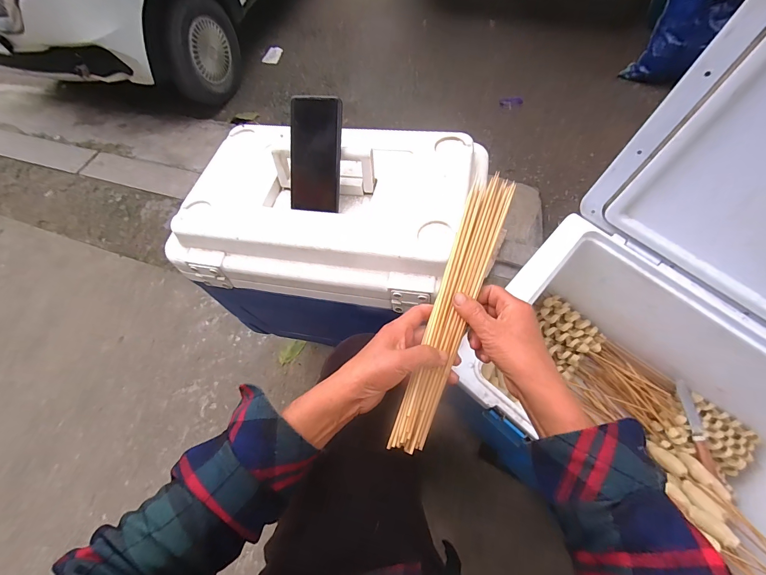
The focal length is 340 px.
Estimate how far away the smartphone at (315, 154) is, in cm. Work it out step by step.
Edges: (316, 95), (313, 211)
Real span across the line of sight ≈ 16.7 cm
Span in pixels = √((316 - 313)² + (211 - 95)²) = 116 px
Distance from the camera = focal length · real span / span in pixels = 340 · 16.7 / 116 = 48.9 cm
